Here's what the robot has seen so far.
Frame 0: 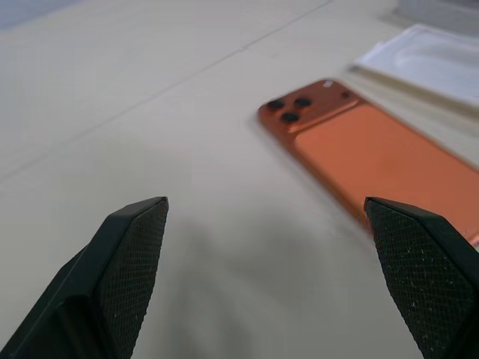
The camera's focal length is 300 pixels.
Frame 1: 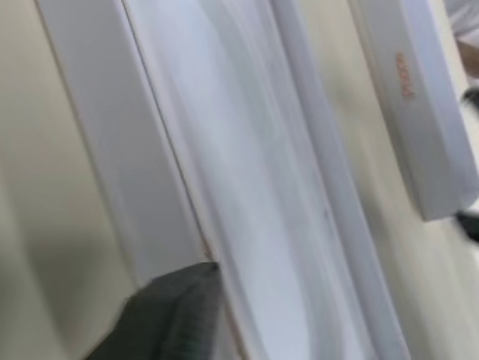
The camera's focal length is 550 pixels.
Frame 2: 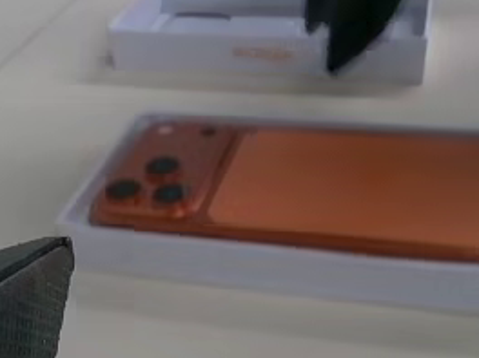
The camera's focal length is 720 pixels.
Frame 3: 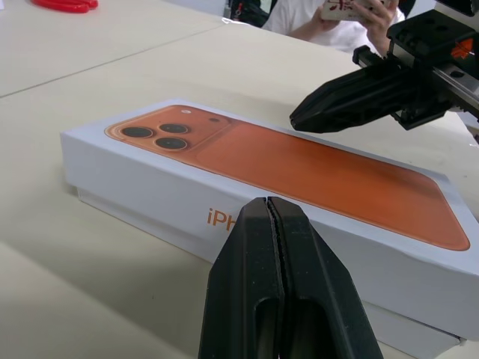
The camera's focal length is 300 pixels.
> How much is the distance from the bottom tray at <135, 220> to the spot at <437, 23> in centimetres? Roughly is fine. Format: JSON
{"value_cm": 20}
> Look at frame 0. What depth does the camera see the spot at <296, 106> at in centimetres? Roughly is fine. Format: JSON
{"value_cm": 21}
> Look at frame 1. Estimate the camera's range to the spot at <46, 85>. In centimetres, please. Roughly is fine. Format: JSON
{"value_cm": 12}
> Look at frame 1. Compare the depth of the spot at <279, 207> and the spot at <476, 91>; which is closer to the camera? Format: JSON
{"value": "spot at <279, 207>"}
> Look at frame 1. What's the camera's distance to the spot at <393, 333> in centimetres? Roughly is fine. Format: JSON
{"value_cm": 20}
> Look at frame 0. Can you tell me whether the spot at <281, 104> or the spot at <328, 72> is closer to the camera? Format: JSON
{"value": "spot at <281, 104>"}
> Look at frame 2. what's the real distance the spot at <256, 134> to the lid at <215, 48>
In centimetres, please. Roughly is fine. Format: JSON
{"value_cm": 11}
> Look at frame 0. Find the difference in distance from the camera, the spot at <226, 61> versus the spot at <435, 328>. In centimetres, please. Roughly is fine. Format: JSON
{"value_cm": 23}
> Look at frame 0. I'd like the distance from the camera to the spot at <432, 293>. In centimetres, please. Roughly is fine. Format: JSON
{"value_cm": 7}
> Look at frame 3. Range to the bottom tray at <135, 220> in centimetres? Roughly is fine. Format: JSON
{"value_cm": 14}
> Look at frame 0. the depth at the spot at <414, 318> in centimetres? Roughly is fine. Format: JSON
{"value_cm": 7}
